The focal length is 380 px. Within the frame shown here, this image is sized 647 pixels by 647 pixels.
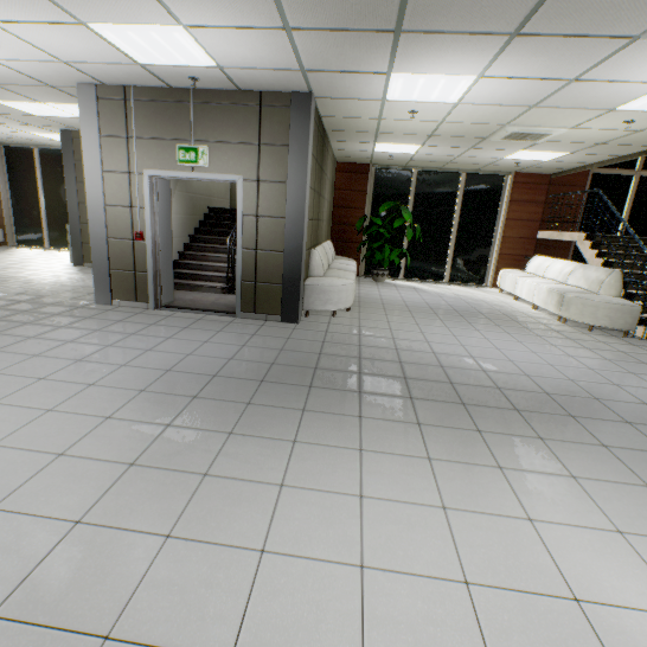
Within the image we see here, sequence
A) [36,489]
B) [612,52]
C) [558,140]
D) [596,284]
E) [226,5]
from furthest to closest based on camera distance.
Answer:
[596,284], [558,140], [612,52], [226,5], [36,489]

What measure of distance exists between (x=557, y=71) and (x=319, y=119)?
138 inches

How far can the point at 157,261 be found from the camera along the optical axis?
6124 millimetres

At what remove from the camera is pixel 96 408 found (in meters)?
3.08

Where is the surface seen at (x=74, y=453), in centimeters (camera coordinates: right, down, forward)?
(-169, 88, 251)

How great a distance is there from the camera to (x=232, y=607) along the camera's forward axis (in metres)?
1.62

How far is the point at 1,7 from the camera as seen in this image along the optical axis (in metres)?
3.39

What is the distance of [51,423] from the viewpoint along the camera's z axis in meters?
2.82

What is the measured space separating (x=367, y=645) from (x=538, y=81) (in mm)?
5381

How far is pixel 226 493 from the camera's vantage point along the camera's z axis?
2.27 m

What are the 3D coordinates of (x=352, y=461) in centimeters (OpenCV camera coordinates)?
(20, 98, 269)

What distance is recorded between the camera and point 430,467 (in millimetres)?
2700

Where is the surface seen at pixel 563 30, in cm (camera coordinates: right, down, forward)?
(200, -245, 324)

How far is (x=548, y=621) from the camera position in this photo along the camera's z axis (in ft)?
5.56

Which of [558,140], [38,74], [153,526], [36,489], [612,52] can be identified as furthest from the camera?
[558,140]

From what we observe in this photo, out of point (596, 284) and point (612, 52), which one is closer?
point (612, 52)

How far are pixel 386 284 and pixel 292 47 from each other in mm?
7298

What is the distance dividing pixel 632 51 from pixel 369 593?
486 centimetres

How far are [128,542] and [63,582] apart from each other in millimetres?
293

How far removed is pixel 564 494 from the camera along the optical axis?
2.54 m

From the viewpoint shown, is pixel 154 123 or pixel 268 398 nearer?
pixel 268 398

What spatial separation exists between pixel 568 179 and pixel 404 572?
40.0 ft
